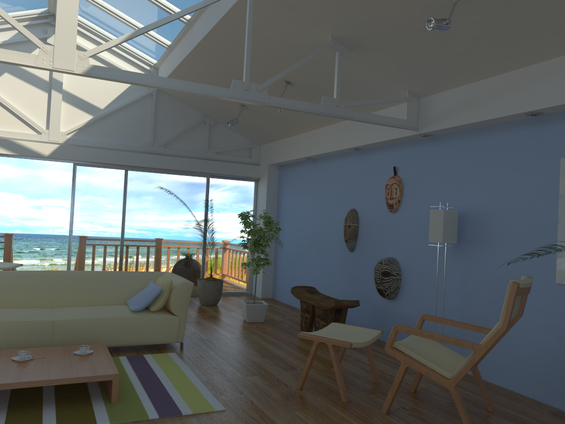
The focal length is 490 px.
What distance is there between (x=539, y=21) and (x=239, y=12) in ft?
8.50

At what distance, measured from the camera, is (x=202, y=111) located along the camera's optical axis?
308 inches

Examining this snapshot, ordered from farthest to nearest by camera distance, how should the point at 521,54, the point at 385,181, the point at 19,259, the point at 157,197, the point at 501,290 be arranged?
the point at 19,259
the point at 157,197
the point at 385,181
the point at 501,290
the point at 521,54

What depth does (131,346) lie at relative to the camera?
184 inches

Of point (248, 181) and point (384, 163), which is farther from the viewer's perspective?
point (248, 181)

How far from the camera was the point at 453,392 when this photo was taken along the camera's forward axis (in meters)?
3.07

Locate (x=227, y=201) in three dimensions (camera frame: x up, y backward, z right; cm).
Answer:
(17, -820, -92)

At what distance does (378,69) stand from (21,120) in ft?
16.6

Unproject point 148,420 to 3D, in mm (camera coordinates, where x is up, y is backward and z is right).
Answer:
(-1283, -3006, -825)

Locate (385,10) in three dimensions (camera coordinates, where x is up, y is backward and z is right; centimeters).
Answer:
(156, -378, 79)

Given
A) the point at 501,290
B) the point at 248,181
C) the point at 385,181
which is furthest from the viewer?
the point at 248,181

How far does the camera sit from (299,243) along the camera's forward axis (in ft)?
24.1

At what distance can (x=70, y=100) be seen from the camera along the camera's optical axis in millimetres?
7121

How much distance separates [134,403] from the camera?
3.23 meters

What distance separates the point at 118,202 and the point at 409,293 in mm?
4539

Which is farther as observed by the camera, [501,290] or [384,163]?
[384,163]

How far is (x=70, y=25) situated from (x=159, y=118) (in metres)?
4.27

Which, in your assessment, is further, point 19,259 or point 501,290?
point 19,259

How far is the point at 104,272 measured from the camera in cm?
510

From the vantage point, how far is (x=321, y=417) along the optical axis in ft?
10.5

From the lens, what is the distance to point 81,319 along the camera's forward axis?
4.27 meters

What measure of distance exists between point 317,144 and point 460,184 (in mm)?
2470

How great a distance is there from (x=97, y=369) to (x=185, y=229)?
463cm
